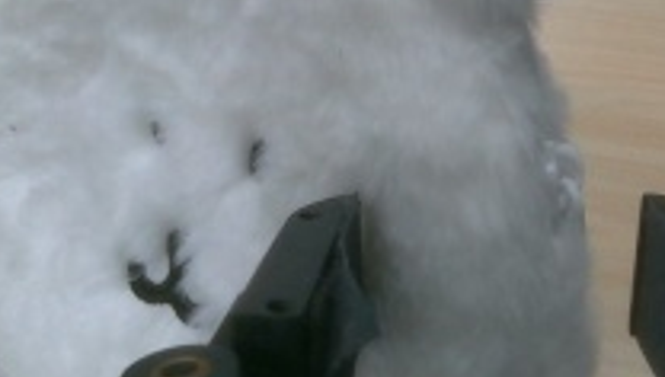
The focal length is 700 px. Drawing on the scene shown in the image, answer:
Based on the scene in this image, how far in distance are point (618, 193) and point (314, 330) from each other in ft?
0.707

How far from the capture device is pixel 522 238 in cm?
9.0

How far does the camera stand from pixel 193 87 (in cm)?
12.5

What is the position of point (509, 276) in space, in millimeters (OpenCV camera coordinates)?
(24, 12, 91)

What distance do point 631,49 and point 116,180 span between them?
0.243 metres

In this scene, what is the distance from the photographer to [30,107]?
0.494ft

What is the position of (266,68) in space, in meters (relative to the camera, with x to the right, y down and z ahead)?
(-0.010, -0.019, 0.113)

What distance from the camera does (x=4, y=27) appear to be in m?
0.148

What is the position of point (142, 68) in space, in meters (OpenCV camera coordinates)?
(-0.033, -0.022, 0.132)

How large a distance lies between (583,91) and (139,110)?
0.210 m

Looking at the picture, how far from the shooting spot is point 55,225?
146mm

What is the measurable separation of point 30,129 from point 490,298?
0.105m

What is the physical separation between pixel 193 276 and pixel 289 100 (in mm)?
37

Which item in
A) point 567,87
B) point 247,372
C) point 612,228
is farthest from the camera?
point 567,87

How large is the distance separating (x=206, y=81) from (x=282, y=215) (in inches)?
1.07

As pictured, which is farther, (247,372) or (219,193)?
(219,193)

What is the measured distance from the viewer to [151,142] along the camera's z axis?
133 mm

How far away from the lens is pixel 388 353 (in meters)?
0.101

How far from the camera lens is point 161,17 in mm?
126

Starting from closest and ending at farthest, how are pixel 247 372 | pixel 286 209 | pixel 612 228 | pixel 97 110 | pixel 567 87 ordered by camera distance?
1. pixel 247 372
2. pixel 286 209
3. pixel 97 110
4. pixel 612 228
5. pixel 567 87

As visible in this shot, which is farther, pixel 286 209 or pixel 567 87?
pixel 567 87

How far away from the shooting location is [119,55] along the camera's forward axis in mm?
135

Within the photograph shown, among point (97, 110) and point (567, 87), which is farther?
point (567, 87)
